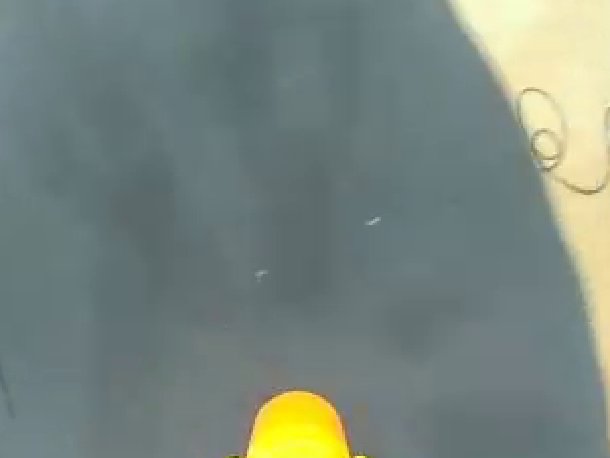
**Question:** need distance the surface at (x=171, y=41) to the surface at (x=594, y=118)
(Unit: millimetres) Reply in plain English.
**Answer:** It's about 1459 millimeters.

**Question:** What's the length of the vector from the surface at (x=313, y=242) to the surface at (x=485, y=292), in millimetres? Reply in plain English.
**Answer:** Best guess: 96 millimeters.

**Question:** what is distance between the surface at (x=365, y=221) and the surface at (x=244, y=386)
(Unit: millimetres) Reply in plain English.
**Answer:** Approximately 102 millimeters.

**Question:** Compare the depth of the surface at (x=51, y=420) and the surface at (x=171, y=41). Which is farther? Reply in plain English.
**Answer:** That would be the surface at (x=171, y=41).

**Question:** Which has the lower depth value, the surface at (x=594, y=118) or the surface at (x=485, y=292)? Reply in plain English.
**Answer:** the surface at (x=485, y=292)

